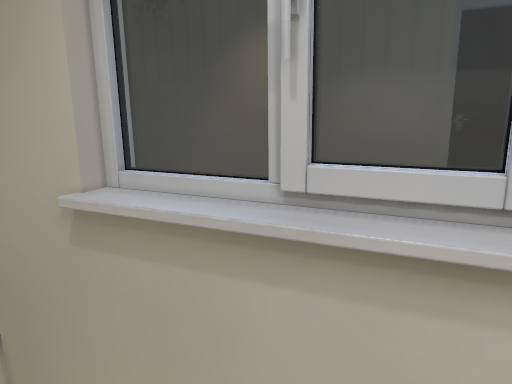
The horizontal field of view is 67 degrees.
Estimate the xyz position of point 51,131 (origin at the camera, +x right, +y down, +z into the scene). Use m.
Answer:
(-0.565, -0.167, 1.065)

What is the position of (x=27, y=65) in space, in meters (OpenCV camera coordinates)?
(-0.623, -0.345, 1.053)

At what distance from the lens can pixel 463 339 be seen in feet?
2.319

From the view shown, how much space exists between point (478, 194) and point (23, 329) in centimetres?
143.6

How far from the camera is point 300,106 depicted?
0.814m

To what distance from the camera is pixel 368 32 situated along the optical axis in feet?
7.500

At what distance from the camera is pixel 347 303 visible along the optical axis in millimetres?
791

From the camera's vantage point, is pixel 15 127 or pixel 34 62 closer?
pixel 34 62

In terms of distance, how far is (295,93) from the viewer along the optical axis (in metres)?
0.813

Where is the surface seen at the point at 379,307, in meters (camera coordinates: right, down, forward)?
(0.244, 0.228, 0.763)

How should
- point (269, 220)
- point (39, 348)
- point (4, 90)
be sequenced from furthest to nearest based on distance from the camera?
1. point (39, 348)
2. point (4, 90)
3. point (269, 220)

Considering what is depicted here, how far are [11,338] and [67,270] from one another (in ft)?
1.536

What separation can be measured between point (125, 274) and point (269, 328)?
432mm

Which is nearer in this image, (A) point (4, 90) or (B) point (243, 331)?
(B) point (243, 331)

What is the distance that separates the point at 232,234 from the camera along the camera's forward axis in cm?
87.8

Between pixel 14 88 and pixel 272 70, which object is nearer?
pixel 272 70

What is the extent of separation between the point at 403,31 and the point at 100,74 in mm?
1812

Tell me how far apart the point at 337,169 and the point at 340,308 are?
289mm

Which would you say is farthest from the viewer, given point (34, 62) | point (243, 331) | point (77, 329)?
point (77, 329)

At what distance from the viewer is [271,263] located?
849mm

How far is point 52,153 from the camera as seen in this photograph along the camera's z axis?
108.2 cm

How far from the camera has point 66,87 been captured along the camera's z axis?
3.304 ft

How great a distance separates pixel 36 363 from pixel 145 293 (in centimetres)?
63.8
